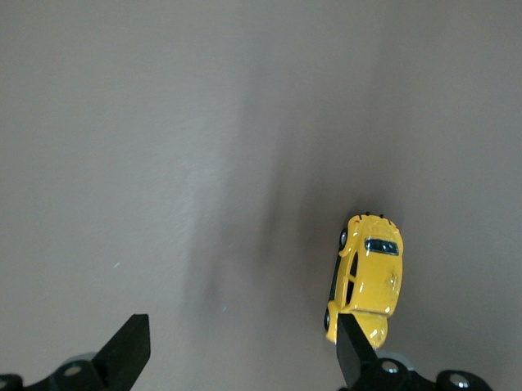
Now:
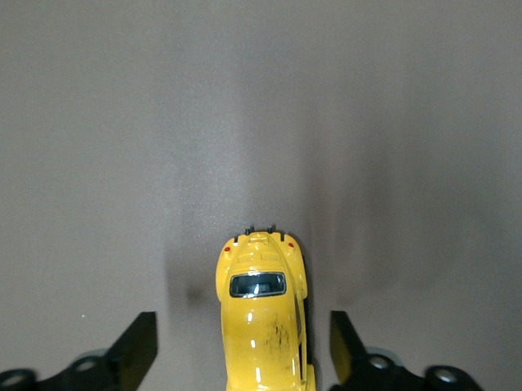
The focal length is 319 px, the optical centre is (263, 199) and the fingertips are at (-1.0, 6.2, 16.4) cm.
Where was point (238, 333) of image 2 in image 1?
[369, 272]
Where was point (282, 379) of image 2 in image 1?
[388, 305]
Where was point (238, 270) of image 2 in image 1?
[370, 235]
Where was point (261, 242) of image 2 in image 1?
[380, 221]
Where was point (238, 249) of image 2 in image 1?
[365, 222]
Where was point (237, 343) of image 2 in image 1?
[367, 278]
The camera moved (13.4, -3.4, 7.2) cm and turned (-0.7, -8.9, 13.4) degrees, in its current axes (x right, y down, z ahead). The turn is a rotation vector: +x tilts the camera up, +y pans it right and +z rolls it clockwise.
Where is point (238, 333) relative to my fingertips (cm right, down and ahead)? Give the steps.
Match in image 1: (369, 272)
Lens distortion: small
With the camera's turn undone = (369, 272) rotated by (0.7, 8.9, -13.4) degrees = (442, 239)
Parallax in x = 442 - 238 = 204 px
Pixels from centre = 442 - 263 = 179 px
Depth = (focal length * move right - pixels from centre * move ahead) / parallax = (319 * 13.4 - 179 * 7.2) / 204 = (4274.6 - 1288.8) / 204 = 2985.8 / 204 = 14.6 cm
Right of the camera = (x - centre x) * depth / focal length = (238 - 263) * 14.6 / 319 = -1.1 cm
Down from the camera = (y - centre y) * depth / focal length = (333 - 199) * 14.6 / 319 = 6.1 cm
Offset = (right, down, depth) - fingertips = (-1.1, 6.1, 14.6) - (-1.0, 6.2, 16.4) = (-0.1, -0.1, -1.8) cm
Would closing now pinch that exact spot? yes
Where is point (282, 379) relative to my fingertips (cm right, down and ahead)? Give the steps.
Match in image 1: (388, 305)
Lens distortion: small
With the camera's turn undone = (388, 305) rotated by (0.7, 8.9, -13.4) degrees = (472, 269)
Parallax in x = 472 - 282 = 190 px
Pixels from centre = 472 - 263 = 209 px
Depth = (focal length * move right - pixels from centre * move ahead) / parallax = (319 * 13.4 - 209 * 7.2) / 190 = (4274.6 - 1504.8) / 190 = 2769.8 / 190 = 14.6 cm
Right of the camera = (x - centre x) * depth / focal length = (282 - 263) * 14.6 / 319 = 0.9 cm
Down from the camera = (y - centre y) * depth / focal length = (379 - 199) * 14.6 / 319 = 8.2 cm
Offset = (right, down, depth) - fingertips = (0.9, 8.2, 14.6) - (-1.0, 6.2, 16.4) = (1.9, 2.0, -1.8) cm
Would closing now pinch that exact spot? no
